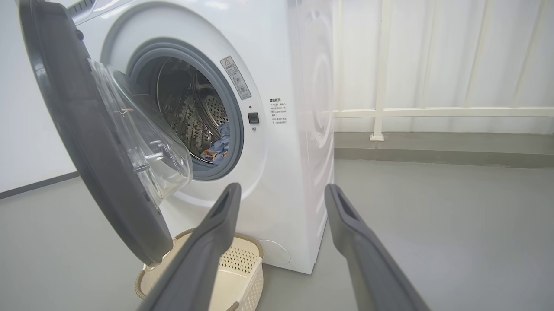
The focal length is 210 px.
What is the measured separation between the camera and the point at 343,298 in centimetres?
54.8

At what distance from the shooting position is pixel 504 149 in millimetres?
947

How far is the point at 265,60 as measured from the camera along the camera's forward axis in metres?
0.353

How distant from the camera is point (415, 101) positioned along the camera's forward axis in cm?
114.2

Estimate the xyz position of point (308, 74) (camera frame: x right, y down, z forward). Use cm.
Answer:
(6.7, -19.9, 43.1)

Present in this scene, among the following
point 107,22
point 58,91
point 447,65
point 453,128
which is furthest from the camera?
point 453,128

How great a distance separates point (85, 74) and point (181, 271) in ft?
0.941

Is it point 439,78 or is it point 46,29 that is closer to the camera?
point 46,29

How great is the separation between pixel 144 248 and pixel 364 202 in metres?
0.810

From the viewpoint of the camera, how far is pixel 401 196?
0.881 m

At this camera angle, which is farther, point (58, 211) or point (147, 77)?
point (58, 211)

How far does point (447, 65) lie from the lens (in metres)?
1.014

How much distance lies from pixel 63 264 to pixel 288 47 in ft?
3.577

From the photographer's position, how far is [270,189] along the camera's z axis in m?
0.490

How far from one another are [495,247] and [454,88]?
0.825 m

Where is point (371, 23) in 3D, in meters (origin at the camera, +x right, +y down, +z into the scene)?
(0.486, -0.757, 1.058)

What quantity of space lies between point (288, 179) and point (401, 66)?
3.492ft

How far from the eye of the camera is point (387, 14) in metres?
0.998

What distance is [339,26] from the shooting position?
3.619ft

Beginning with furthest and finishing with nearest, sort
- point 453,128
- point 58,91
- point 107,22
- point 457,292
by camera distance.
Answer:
point 453,128
point 457,292
point 107,22
point 58,91

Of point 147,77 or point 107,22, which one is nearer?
point 107,22

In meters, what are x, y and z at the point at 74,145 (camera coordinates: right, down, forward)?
(-0.202, -0.027, 0.208)

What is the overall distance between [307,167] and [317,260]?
0.346 m
